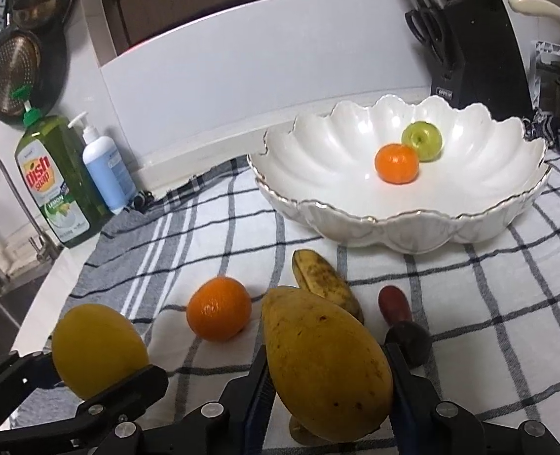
the point at (x=325, y=57) depth from viewpoint (cm)	41.3
the point at (x=342, y=165) depth from viewpoint (cm)	35.6
the point at (x=414, y=22) depth from viewpoint (cm)	32.5
the point at (x=148, y=175) depth from viewpoint (cm)	49.8
the point at (x=299, y=10) depth from viewpoint (cm)	36.9
the point at (x=77, y=273) depth from viewpoint (cm)	37.1
point-to-point distance the point at (x=325, y=57)–the point at (x=299, y=10) (cm)	8.9
estimated depth of the point at (x=363, y=309) (cm)	19.5
